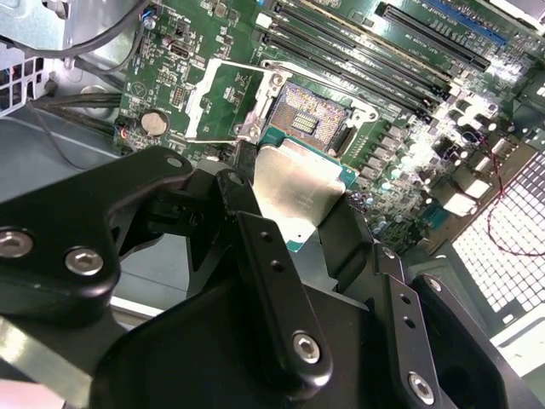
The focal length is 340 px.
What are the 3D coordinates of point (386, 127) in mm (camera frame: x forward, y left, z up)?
(278, -95, 62)

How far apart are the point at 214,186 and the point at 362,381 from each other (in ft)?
0.232

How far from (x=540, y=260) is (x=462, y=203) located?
7.4 centimetres

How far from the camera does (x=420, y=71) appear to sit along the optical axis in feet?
0.824

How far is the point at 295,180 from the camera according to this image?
0.472 feet

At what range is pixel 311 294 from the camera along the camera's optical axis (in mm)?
89

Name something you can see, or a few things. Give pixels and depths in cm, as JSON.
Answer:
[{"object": "cpu cover", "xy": [220, 106], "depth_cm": 27.2}]

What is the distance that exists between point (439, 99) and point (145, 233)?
0.248 m

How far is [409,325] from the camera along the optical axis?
0.088 metres

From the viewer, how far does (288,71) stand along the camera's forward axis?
25.2cm

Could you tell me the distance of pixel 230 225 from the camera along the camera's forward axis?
0.307 ft

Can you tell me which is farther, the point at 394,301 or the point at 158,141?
the point at 158,141

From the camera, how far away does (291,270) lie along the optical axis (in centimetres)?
8.2

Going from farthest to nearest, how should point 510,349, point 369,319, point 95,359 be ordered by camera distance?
point 510,349, point 369,319, point 95,359

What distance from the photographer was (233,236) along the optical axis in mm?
90

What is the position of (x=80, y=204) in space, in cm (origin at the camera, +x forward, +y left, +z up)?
(7.5, 4.3, 0.0)

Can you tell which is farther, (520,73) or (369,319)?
(520,73)

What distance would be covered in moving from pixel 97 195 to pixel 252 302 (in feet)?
0.145
